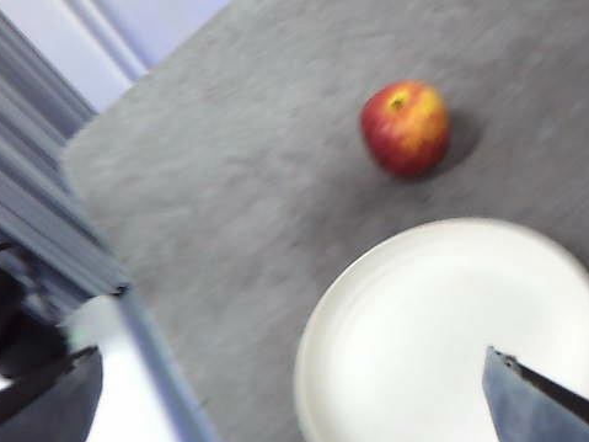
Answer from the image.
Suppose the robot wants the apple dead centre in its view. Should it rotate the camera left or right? right
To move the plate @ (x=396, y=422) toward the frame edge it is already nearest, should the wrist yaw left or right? left
